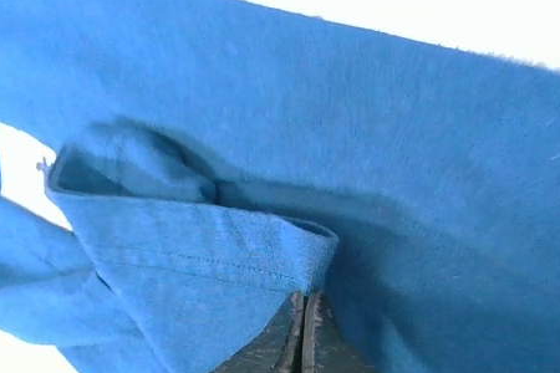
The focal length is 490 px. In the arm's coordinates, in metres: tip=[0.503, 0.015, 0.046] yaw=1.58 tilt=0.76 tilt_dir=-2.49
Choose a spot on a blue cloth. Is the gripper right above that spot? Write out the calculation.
Blue cloth: at (498, 218)
Going straight down, the gripper lands at: (335, 286)
Gap right in the image ≈ 0.050 m
Gap up in the image ≈ 0.030 m
Image right, in the arm's axes = (cos(yaw), sin(yaw)) = (cos(1.58), sin(1.58)) = (-0.009, 1.000)
Image up, in the arm's axes = (-sin(yaw), cos(yaw)) = (-1.000, -0.009)
Move = gap right · image right + gap up · image up = 0.050 · (-0.009, 1.000) + 0.030 · (-1.000, -0.009) = (-0.030, 0.050) m
New position = tip + move = (0.503, 0.015) + (-0.030, 0.050) = (0.473, 0.065) m
Length of the move = √((-0.030)² + 0.050²) = 0.058 m
Lined up (within 0.02 m)? 0.058 ≥ 0.02, so no
